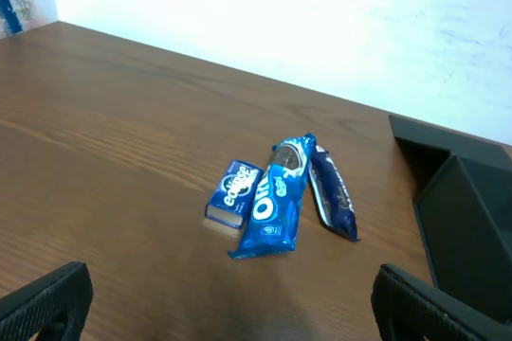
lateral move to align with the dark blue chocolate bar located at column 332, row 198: Right by 4.3 in
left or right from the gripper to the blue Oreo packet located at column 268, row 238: Right
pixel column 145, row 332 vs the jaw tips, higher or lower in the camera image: Lower
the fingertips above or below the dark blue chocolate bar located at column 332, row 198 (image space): Below
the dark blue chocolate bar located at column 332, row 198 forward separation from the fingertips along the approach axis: 8.4 in
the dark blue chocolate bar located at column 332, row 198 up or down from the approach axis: Down
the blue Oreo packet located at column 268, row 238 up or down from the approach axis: Down
